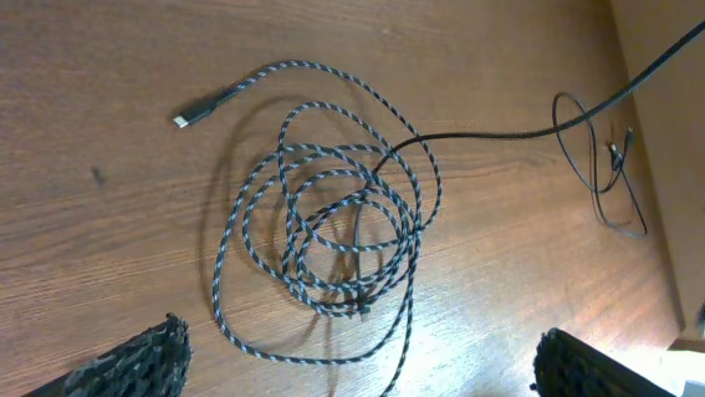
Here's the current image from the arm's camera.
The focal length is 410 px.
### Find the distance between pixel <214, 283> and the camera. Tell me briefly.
It's roughly 0.292 m from the lens.

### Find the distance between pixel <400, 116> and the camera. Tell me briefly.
It's roughly 0.422 m from the lens.

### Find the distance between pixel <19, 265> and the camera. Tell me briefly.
It's roughly 0.238 m from the lens.

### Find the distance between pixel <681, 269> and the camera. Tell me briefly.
It's roughly 0.759 m from the lens.

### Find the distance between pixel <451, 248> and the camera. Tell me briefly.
It's roughly 0.434 m from the lens.

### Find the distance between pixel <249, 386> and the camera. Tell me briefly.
It's roughly 0.295 m from the lens.

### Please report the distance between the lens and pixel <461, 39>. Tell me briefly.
Maybe 0.507 m.

